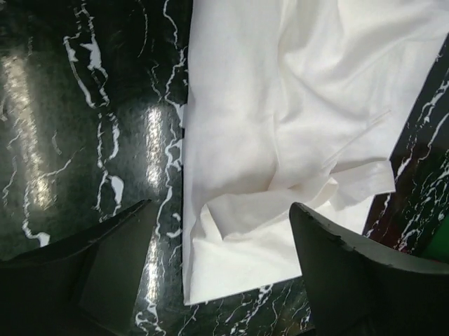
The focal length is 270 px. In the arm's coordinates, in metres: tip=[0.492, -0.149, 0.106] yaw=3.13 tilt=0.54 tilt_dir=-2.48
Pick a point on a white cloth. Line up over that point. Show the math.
White cloth: at (306, 85)
Where the gripper would land: (175, 141)
Gap right in the image ~ 0.111 m
Gap up in the image ~ 0.038 m
Image right, in the arm's axes = (cos(yaw), sin(yaw)) = (cos(3.13), sin(3.13)) = (-1.000, 0.012)
Image up, in the arm's axes = (-sin(yaw), cos(yaw)) = (-0.012, -1.000)
Move = gap right * image right + gap up * image up = 0.111 * (-1.000, 0.012) + 0.038 * (-0.012, -1.000) = (-0.111, -0.037) m
Goal = tip + move = (0.492, -0.149) + (-0.111, -0.037) = (0.381, -0.186) m
Length of the move = sqrt((-0.111)**2 + (-0.037)**2) = 0.117 m
Lined up before moving (within 0.02 m)? 0.117 >= 0.02, so no
